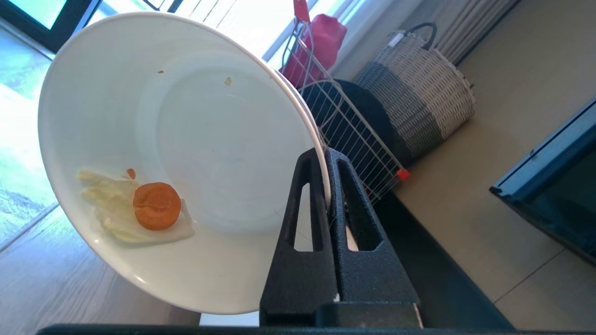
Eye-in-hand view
For the plain white round deep bowl seen at (166, 105) to get to the wicker basket seen at (419, 86), it must be dragged across the image to the right.
Pushing the wicker basket seen at (419, 86) to the plain white round deep bowl seen at (166, 105) moves it, in depth from the camera, closer
